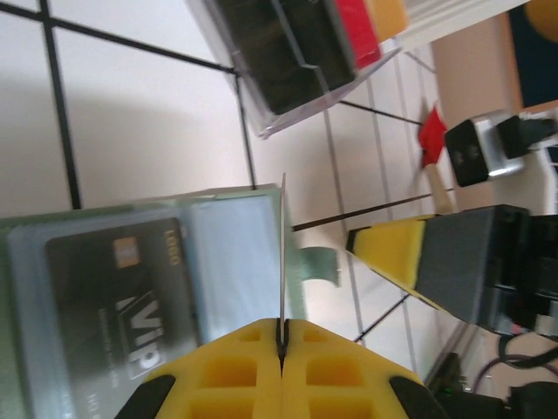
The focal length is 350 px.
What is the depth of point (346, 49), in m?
0.193
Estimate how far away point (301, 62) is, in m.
0.190
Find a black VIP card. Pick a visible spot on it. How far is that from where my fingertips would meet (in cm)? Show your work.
Where the fingertips would meet: pixel (282, 337), depth: about 9.4 cm
Black VIP card: pixel (120, 287), depth: about 13.0 cm
Ahead = object depth - fingertip depth = 13.0 - 9.4 = 3.6 cm
Right of the fingertips: about -6.1 cm
Down from the fingertips: about -0.5 cm
Distance = sqrt(ahead^2 + right^2 + down^2) = sqrt(3.6^2 + (-6.1)^2 + (-0.5)^2) = 7.1 cm
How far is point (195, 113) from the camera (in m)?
0.180
